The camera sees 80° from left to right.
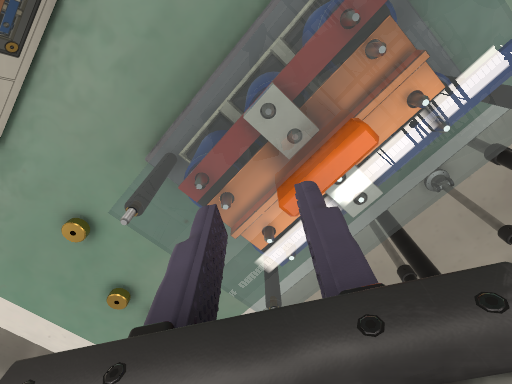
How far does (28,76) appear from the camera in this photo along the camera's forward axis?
0.950 feet

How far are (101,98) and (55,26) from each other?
68 millimetres

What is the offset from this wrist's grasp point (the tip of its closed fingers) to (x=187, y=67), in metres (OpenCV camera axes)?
(-0.067, -0.127, 0.135)

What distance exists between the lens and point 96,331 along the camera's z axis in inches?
17.32

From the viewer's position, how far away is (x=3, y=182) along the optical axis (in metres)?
0.337

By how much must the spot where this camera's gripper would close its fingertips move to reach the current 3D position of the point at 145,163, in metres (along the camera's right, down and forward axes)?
(-0.121, -0.040, 0.176)

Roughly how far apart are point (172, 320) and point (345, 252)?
0.054 metres

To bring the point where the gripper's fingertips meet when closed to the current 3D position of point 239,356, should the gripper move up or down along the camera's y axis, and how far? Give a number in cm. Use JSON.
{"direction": "down", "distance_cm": 2.1}

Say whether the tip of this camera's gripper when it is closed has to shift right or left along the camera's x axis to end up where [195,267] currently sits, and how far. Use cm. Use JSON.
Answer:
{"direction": "left", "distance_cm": 2.3}

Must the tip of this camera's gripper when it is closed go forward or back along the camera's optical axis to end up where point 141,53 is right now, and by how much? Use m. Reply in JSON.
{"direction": "forward", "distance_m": 0.129}

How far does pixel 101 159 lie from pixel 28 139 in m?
0.074

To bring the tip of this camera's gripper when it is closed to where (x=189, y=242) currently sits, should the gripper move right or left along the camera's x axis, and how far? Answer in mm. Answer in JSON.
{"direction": "left", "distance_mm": 28}

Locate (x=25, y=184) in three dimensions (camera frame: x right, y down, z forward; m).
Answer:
(-0.256, -0.008, 0.338)

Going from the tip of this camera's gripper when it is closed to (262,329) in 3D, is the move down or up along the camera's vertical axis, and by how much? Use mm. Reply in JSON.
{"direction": "down", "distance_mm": 18}

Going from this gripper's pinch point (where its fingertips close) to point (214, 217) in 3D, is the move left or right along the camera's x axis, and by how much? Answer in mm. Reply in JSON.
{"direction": "left", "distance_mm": 21}

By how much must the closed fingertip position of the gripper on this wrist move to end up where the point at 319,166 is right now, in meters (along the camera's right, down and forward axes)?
(0.035, -0.024, 0.024)

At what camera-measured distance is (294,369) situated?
2.02 inches

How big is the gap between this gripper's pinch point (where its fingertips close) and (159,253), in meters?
0.268

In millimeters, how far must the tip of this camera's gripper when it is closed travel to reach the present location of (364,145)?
70

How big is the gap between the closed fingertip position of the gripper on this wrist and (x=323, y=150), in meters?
0.061
